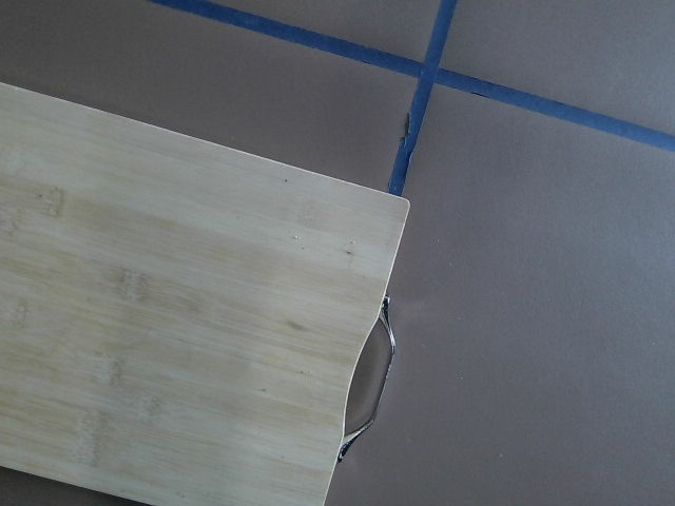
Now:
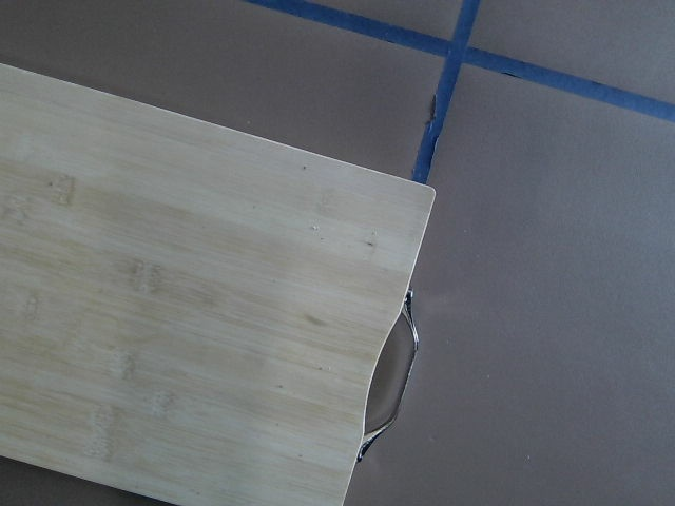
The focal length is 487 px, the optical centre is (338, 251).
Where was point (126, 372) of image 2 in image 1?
[112, 378]
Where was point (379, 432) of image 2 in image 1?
[358, 433]
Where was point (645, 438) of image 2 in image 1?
[610, 435]
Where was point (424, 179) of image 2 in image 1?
[399, 191]
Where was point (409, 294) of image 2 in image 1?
[386, 300]
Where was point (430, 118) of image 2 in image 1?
[405, 134]
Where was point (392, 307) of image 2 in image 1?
[370, 312]
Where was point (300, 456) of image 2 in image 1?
[282, 458]
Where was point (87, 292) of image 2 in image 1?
[75, 300]
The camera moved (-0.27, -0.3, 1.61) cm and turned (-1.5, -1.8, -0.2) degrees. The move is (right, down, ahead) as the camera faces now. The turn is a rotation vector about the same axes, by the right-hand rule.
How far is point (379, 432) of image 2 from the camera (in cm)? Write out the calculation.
In image 1: (358, 433)
Lens distortion: small
With the camera's turn undone = (358, 433) rotated by (1.5, 1.8, 0.2) degrees = (372, 419)
Disparity in y = 419 - 432 = -13 px
Pixels from centre = 419 - 251 = 168 px
Depth = (focal length * move down - pixels from centre * move ahead) / disparity = (487 * (-0.3) - 168 * 1.61) / (-13) = (-146.1 - 270.48) / (-13) = -416.58 / (-13) = 32.0 cm
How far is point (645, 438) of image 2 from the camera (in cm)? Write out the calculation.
In image 1: (610, 435)
Lens distortion: small
With the camera's turn undone = (610, 435) rotated by (1.5, 1.8, 0.2) degrees = (627, 425)
Disparity in x = 627 - 645 = -18 px
Pixels from centre = 627 - 338 = 289 px
Depth = (focal length * move right - pixels from centre * move ahead) / disparity = (487 * (-0.27) - 289 * 1.61) / (-18) = (-131.49 - 465.29) / (-18) = -596.78 / (-18) = 33.2 cm
